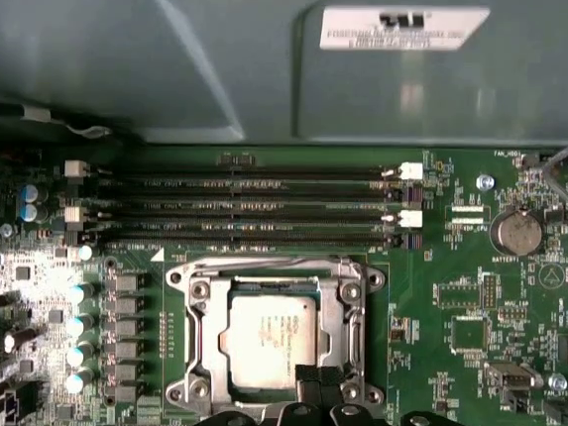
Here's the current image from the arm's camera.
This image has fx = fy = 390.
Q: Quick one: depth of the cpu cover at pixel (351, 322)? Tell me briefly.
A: Measured from the camera, the cpu cover at pixel (351, 322) is 17.9 centimeters away.
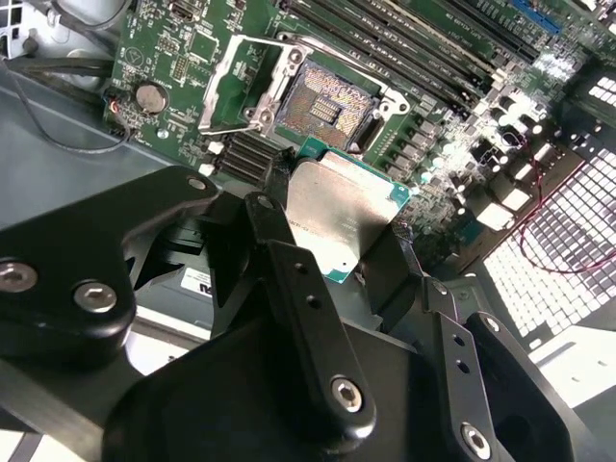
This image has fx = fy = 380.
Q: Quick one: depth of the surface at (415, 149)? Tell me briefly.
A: Measured from the camera, the surface at (415, 149) is 28.1 centimeters away.
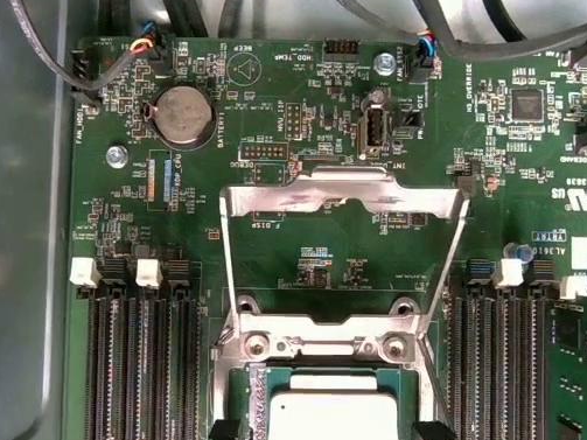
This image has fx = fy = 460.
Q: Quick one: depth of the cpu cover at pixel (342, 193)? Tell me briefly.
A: Measured from the camera, the cpu cover at pixel (342, 193) is 16.0 centimeters away.
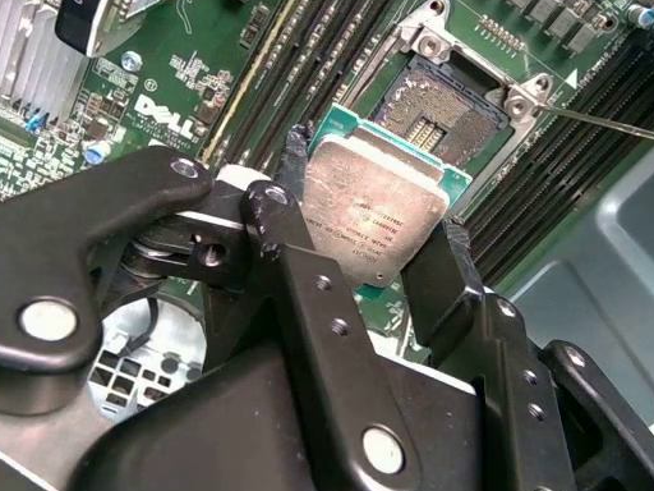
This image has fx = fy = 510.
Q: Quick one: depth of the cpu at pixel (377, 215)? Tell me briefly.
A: Measured from the camera, the cpu at pixel (377, 215) is 14.3 centimeters away.
